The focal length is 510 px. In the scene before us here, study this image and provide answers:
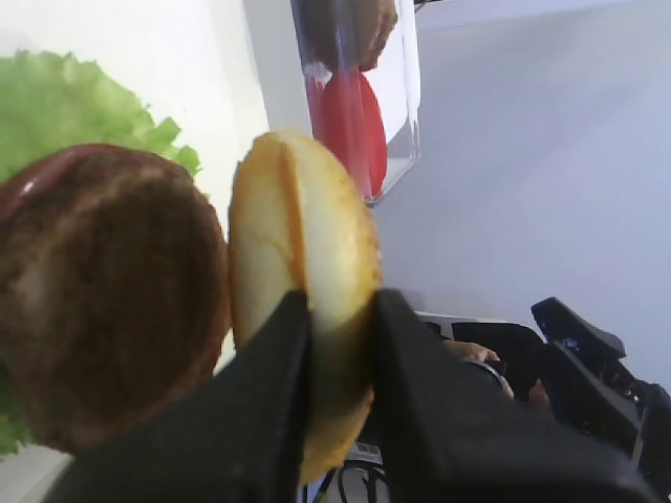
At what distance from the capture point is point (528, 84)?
4.891 ft

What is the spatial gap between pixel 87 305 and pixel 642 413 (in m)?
0.36

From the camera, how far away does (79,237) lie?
0.12m

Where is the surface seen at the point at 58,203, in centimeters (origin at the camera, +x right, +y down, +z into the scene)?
(-6.6, -0.6, 12.3)

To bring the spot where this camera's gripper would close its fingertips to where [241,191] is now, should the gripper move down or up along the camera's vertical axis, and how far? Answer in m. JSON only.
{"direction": "up", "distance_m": 0.037}

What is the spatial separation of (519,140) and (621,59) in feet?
1.08

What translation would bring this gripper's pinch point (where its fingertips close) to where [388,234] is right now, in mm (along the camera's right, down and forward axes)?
(185, -3, 1733)

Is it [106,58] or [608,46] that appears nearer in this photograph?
[106,58]

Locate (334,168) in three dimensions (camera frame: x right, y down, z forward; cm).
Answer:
(0.0, -1.4, 12.3)

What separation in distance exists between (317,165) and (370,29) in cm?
17.4

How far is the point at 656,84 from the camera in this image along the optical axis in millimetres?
1370

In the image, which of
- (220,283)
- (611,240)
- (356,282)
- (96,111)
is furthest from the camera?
(611,240)

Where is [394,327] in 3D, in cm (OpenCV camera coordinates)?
(1.1, 1.9, 9.6)

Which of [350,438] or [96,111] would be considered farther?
[96,111]

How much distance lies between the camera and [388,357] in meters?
0.09

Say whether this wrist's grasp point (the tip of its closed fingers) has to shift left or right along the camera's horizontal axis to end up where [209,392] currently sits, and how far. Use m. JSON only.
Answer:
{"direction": "left", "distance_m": 0.019}

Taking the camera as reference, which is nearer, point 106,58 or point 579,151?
point 106,58

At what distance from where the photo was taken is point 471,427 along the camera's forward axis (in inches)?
2.49

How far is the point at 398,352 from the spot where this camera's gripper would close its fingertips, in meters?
0.04

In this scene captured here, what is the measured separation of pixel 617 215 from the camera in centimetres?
152.7

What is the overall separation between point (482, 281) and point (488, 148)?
467mm

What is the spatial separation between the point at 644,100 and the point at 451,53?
1.763 ft

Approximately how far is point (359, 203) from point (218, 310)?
0.08 m

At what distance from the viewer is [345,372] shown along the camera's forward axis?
109mm

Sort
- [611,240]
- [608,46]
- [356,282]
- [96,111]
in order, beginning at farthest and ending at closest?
[611,240], [608,46], [96,111], [356,282]

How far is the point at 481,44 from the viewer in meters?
1.50

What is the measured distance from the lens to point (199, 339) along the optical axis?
0.561ft
